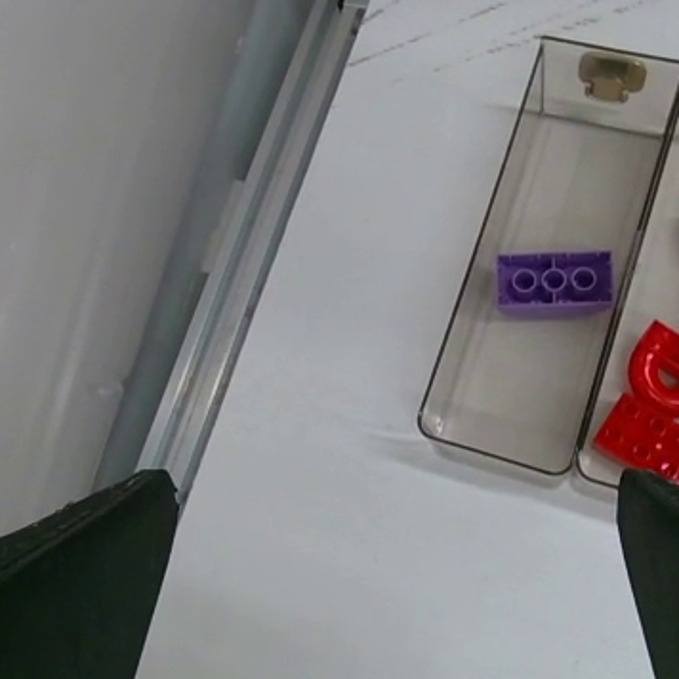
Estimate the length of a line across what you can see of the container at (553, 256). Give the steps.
True size ≈ 22.8 cm
Edges: (489, 454), (620, 51)
Size in the image = √((620 - 489)² + (454 - 51)²) = 424 px
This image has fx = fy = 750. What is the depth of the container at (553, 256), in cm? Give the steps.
Distance = focal length · true size / size in the image = 750 · 22.8 / 424 = 40.3 cm
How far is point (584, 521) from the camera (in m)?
0.400
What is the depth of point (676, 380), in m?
0.404
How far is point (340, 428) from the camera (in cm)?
43.1
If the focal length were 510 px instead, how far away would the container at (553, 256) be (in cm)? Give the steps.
Distance = focal length · true size / size in the image = 510 · 22.8 / 424 = 27.4 cm
